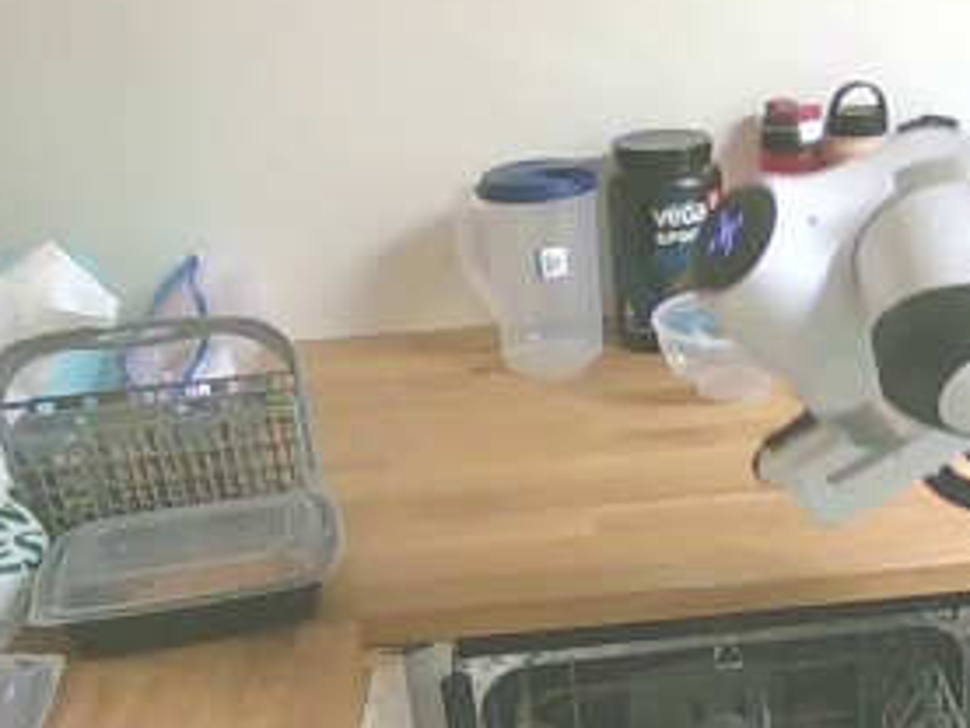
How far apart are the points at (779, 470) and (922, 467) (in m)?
0.094
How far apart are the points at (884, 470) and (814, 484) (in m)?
0.047
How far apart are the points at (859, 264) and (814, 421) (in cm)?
14.4
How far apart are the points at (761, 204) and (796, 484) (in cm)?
22.2
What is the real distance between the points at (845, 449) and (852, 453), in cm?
0.7
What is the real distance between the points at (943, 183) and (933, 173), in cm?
1.1
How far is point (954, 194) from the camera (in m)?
0.724
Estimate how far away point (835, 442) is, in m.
0.878
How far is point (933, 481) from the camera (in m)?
0.930
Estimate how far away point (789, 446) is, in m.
0.892
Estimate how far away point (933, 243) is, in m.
0.706
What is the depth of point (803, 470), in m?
0.889
